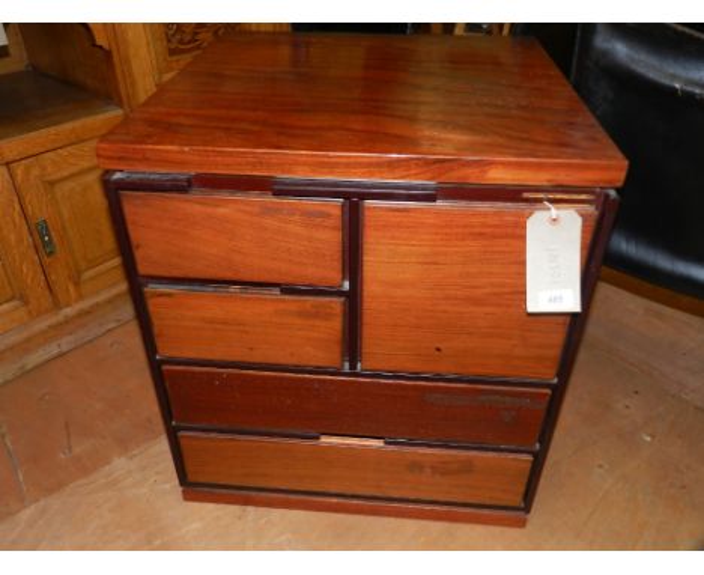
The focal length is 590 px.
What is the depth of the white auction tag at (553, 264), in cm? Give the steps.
Edge pixels: (545, 200), (545, 314)
Physical span ≈ 13.0 cm
Apparent span = 314 − 200 = 114 px
Distance = focal length × physical span / apparent span = 590 × 13.0 / 114 = 67.3 cm
